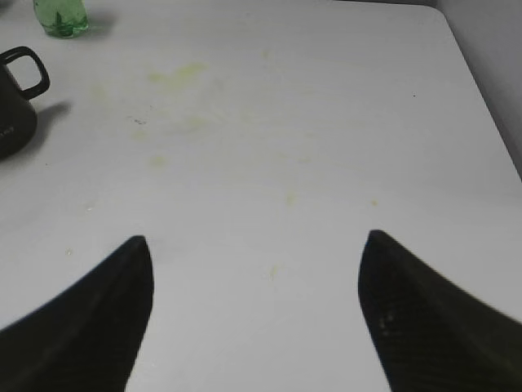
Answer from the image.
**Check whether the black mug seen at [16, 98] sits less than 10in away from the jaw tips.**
No.

